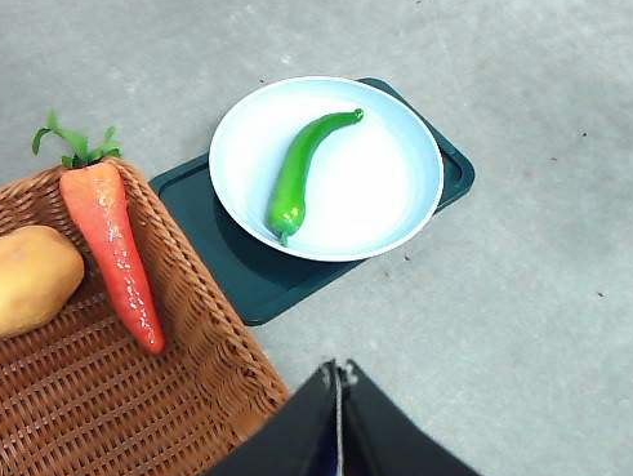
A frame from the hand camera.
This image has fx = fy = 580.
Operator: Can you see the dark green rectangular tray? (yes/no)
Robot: Yes.
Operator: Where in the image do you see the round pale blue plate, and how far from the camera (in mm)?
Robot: 393,196, 522 mm
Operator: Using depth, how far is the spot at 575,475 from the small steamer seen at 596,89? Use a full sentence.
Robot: I'd need a view that shows the small steamer, and this one doesn't.
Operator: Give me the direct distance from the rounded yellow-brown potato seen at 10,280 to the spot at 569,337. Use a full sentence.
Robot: Taking depth into account, the rounded yellow-brown potato seen at 10,280 and the spot at 569,337 are 406 mm apart.
